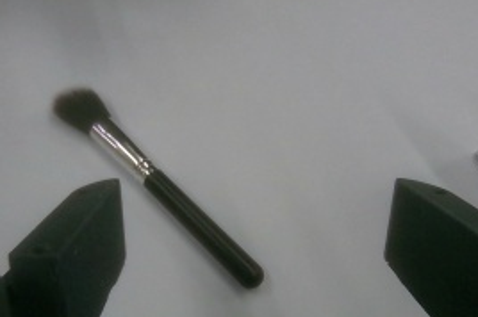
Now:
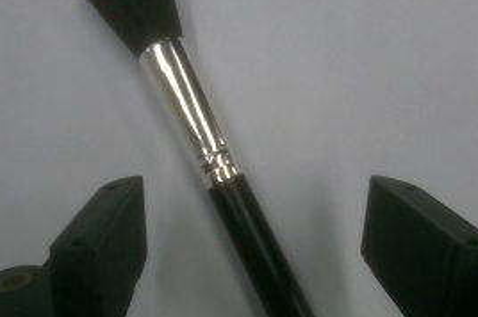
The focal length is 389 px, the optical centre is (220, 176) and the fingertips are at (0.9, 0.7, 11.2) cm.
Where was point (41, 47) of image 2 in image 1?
[30, 143]
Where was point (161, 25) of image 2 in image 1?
[97, 113]
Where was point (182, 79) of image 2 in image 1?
[114, 135]
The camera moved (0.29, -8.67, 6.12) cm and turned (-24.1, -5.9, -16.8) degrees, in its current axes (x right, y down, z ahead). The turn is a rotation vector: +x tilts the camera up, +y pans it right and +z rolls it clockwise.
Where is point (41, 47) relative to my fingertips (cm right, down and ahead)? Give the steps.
In image 1: (30, 143)
Lens distortion: small
With the camera's turn undone = (30, 143) rotated by (24.1, 5.9, 16.8) degrees = (96, -89)
Parallax in y = -89 − 47 = -136 px
Pixels from centre = -89 − 176 = -265 px
Depth = (focal length × move down − pixels from centre × move ahead) ÷ parallax = (389 × (-8.67) − (-265) × 6.12) ÷ (-136) = (-3372.63 − (-1621.8)) ÷ (-136) = -1750.83 ÷ (-136) = 12.9 cm
Right of the camera = (x − centre x) × depth ÷ focal length = (41 − 220) × 12.9 ÷ 389 = -5.9 cm
Down from the camera = (y − centre y) × depth ÷ focal length = (47 − 176) × 12.9 ÷ 389 = -4.3 cm
Offset = (right, down, depth) − fingertips = (-5.9, -4.3, 12.9) − (0.9, 0.7, 11.2) = (-6.8, -5.0, 1.7) cm
Is that point where the fingertips would close? no
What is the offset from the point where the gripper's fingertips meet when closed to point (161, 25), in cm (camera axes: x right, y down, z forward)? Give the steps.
In image 1: (97, 113)
Lens distortion: small
With the camera's turn undone = (97, 113) rotated by (24.1, 5.9, 16.8) degrees = (174, -108)
Parallax in y = -108 − 25 = -133 px
Pixels from centre = -108 − 176 = -284 px
Depth = (focal length × move down − pixels from centre × move ahead) ÷ parallax = (389 × (-8.67) − (-284) × 6.12) ÷ (-133) = (-3372.63 − (-1738.08)) ÷ (-133) = -1634.55 ÷ (-133) = 12.3 cm
Right of the camera = (x − centre x) × depth ÷ focal length = (161 − 220) × 12.3 ÷ 389 = -1.9 cm
Down from the camera = (y − centre y) × depth ÷ focal length = (25 − 176) × 12.3 ÷ 389 = -4.8 cm
Offset = (right, down, depth) − fingertips = (-1.9, -4.8, 12.3) − (0.9, 0.7, 11.2) = (-2.8, -5.5, 1.1) cm
Is that point where the fingertips would close? no
